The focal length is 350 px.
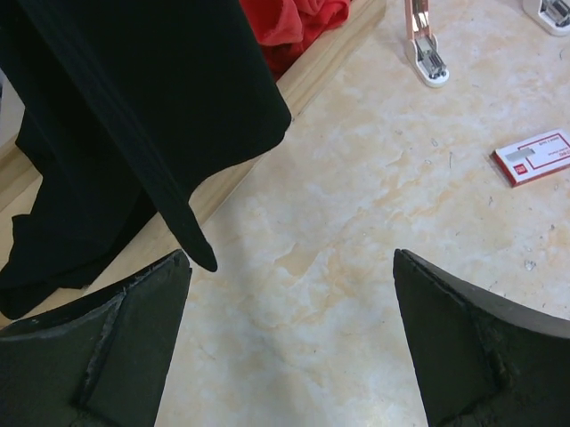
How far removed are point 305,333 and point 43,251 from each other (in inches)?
10.52

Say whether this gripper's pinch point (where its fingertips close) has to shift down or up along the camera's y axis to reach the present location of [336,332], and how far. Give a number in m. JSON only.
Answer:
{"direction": "down", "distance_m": 0.081}

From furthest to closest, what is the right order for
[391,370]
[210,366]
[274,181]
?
1. [274,181]
2. [210,366]
3. [391,370]

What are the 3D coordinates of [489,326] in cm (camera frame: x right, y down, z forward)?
(4.4, 2.5, 7.5)

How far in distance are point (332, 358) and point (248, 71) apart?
0.745 feet

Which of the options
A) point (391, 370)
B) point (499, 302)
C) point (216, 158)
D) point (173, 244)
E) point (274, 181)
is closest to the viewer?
point (499, 302)

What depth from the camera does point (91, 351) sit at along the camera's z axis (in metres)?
0.077

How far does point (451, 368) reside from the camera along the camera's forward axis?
93 mm

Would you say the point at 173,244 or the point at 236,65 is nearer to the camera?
the point at 236,65

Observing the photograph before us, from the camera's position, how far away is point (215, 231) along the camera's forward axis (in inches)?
13.94

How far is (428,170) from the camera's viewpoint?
347mm

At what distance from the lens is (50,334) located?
6.5cm

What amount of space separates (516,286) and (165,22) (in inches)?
12.48

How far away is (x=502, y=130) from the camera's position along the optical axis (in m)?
0.354

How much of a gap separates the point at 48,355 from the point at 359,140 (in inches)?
13.78

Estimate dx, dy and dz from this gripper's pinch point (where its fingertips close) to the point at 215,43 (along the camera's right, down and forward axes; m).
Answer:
(-0.040, -0.109, 0.032)

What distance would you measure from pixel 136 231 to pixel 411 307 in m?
0.262

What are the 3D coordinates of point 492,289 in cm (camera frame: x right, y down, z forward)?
(17.0, 6.4, 29.0)

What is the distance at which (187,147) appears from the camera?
0.227 meters

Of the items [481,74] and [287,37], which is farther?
[481,74]

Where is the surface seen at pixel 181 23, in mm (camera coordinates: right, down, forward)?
(-52, -92, 167)

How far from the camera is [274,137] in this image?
0.253 m

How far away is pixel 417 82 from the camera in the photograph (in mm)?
398

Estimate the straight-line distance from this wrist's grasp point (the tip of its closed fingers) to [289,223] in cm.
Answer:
19.6

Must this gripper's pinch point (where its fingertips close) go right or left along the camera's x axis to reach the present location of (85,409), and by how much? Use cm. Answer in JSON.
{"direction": "left", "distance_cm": 4.6}

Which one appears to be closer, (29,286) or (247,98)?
(247,98)

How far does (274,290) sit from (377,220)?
0.385 feet
